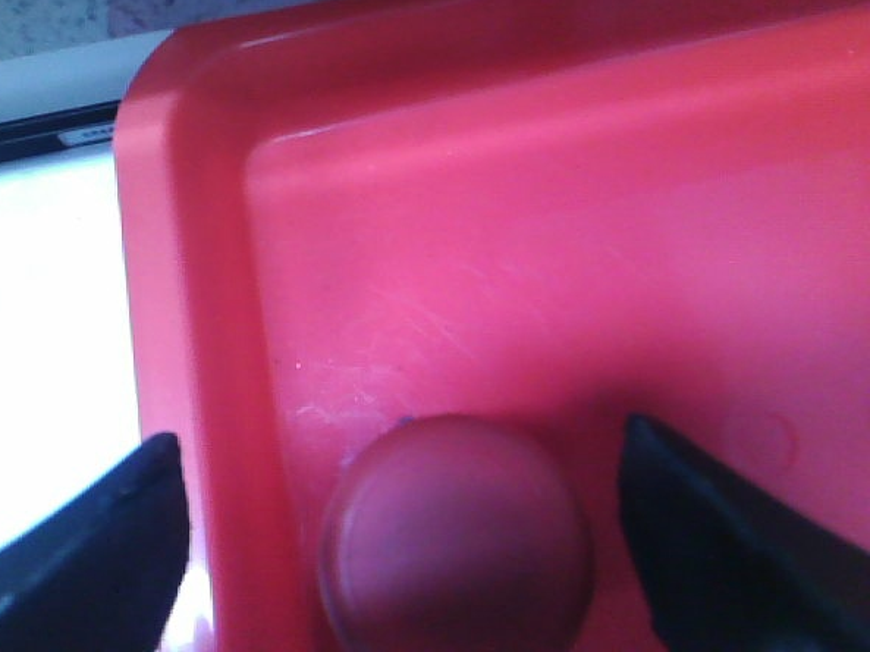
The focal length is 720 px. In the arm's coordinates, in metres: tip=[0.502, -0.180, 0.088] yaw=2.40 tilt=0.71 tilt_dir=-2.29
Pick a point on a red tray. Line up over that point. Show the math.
Red tray: at (547, 228)
Spot straight below the gripper: (414, 481)
Error right in the image ≈ 0.036 m
Error up in the image ≈ 0.068 m
Image right, in the arm's axes = (cos(yaw), sin(yaw)) = (cos(2.40), sin(2.40)) = (-0.737, 0.675)
Image up, in the arm's axes = (-sin(yaw), cos(yaw)) = (-0.675, -0.737)
Move = error right * image right + error up * image up = 0.036 * (-0.737, 0.675) + 0.068 * (-0.675, -0.737) = (-0.072, -0.026) m
Goal = tip + move = (0.502, -0.180) + (-0.072, -0.026) = (0.430, -0.206) m
Distance to move = sqrt((-0.072)^2 + (-0.026)^2) = 0.077 m
Already lined up (within 0.02 m)? 0.077 >= 0.02, so no
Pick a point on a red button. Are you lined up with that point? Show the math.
Red button: at (455, 535)
Spot straight below the gripper: (414, 481)
Error right in the image ≈ 0.005 m
Error up in the image ≈ -0.009 m
Image right, in the arm's axes = (cos(yaw), sin(yaw)) = (cos(2.40), sin(2.40)) = (-0.737, 0.675)
Image up, in the arm's axes = (-sin(yaw), cos(yaw)) = (-0.675, -0.737)
Move = error right * image right + error up * image up = 0.005 * (-0.737, 0.675) + (-0.009) * (-0.675, -0.737) = (0.002, 0.010) m
Goal = tip + move = (0.502, -0.180) + (0.002, 0.010) = (0.504, -0.170) m
Distance to move = sqrt(0.002^2 + 0.010^2) = 0.010 m
Lined up (within 0.02 m)? 0.010 < 0.02, so yes
